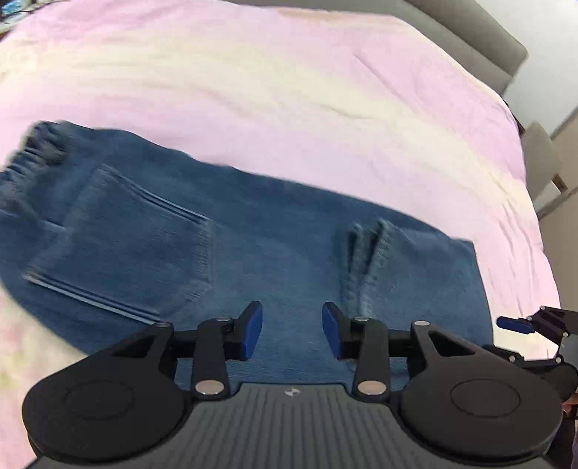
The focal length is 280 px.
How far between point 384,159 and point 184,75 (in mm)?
356

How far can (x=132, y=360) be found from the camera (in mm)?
63

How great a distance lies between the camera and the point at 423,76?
0.633 m

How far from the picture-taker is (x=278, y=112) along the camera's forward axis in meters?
0.386

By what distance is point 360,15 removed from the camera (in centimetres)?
69.5

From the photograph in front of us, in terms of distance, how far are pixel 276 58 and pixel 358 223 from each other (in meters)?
0.384

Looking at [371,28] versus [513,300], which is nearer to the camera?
[513,300]

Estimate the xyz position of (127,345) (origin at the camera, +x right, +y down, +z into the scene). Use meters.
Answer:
(-0.054, 0.036, 0.074)

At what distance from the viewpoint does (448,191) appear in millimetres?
464

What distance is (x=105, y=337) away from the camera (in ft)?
0.568

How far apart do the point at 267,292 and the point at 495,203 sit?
24.85 inches

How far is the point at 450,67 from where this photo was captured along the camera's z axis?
694 mm

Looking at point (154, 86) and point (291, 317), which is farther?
point (154, 86)

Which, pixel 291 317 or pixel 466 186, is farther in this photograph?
pixel 466 186

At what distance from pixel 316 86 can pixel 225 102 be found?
19.3cm

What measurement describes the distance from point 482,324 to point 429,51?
2.814ft

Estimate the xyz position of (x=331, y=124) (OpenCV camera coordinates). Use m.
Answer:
(0.069, -0.181, 0.417)

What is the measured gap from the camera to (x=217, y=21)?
18.33 inches

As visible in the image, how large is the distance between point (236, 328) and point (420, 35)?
1071mm

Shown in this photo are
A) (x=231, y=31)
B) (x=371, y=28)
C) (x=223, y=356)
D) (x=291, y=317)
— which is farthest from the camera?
(x=371, y=28)

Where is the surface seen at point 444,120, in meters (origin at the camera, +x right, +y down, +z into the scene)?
(0.422, -0.315, 0.608)

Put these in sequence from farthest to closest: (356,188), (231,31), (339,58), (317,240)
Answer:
(339,58) → (231,31) → (356,188) → (317,240)

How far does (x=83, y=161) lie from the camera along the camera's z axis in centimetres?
20.2
